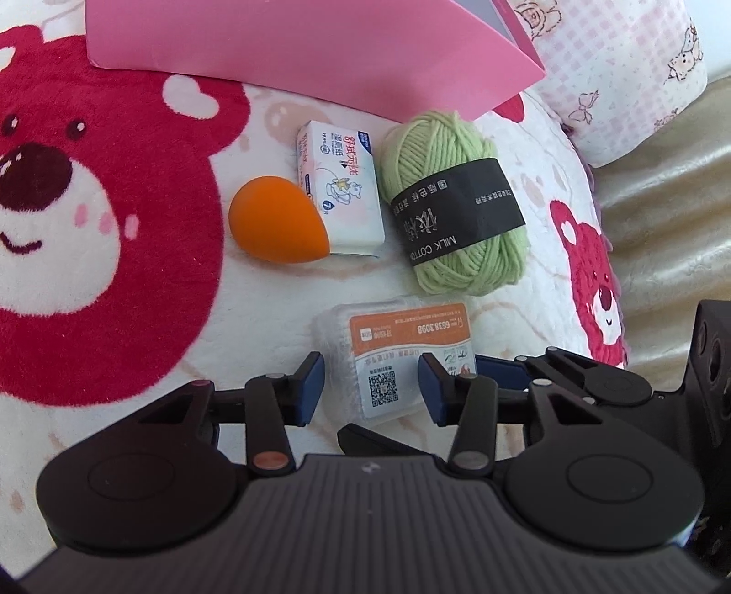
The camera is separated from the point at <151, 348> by 5.0in.
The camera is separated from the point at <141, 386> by 4.7in.
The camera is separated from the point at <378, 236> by 7.4in.
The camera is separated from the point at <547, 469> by 2.0in.
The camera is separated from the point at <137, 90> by 5.5in.
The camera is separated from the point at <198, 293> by 5.7in.
